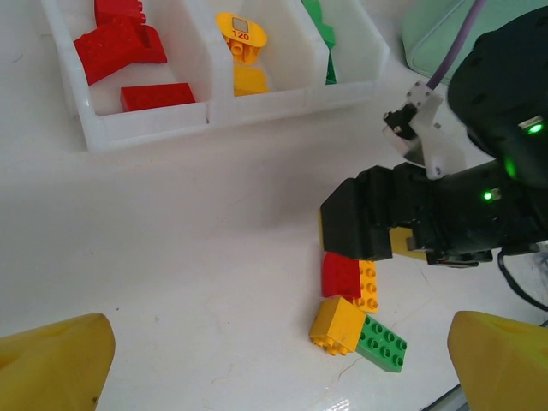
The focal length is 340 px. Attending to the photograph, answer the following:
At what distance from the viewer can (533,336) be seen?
7.3cm

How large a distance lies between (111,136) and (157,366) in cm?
18.3

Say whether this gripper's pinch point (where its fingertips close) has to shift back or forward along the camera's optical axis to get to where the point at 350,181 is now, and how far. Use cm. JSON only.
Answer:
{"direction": "forward", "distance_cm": 15.2}

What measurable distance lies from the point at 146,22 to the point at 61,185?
0.208 metres

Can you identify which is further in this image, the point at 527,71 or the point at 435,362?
the point at 435,362

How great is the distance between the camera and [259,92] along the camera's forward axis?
0.357m

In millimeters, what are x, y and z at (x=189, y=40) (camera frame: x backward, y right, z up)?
(-309, -78, 152)

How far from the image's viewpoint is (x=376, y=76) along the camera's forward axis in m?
0.437

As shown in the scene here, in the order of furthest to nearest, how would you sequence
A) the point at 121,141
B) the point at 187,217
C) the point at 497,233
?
1. the point at 187,217
2. the point at 121,141
3. the point at 497,233

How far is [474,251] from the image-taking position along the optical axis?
21.8 cm

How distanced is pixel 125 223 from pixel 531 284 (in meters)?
0.561

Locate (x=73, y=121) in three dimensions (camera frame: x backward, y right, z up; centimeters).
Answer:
(-29.5, -17.8, 7.4)

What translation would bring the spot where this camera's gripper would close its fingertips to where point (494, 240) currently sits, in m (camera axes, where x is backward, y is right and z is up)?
(-0.108, 0.132, 0.014)

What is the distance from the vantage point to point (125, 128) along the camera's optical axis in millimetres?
271

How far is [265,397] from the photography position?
278mm

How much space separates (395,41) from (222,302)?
0.547 metres

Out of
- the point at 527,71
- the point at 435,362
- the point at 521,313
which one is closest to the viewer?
the point at 527,71

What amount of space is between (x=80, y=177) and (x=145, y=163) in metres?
0.054

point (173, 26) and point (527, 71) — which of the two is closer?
point (527, 71)

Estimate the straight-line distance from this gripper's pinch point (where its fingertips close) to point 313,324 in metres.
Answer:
0.241

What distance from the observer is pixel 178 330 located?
10.60 inches

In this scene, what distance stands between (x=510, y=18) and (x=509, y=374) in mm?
595

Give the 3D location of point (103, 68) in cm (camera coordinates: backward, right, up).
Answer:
(-29.8, -15.3, 12.2)

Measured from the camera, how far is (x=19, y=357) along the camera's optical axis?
69 millimetres

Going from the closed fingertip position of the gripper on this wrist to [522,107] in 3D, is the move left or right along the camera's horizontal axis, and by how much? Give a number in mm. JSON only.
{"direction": "right", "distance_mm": 100}

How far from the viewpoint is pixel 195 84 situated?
0.323m
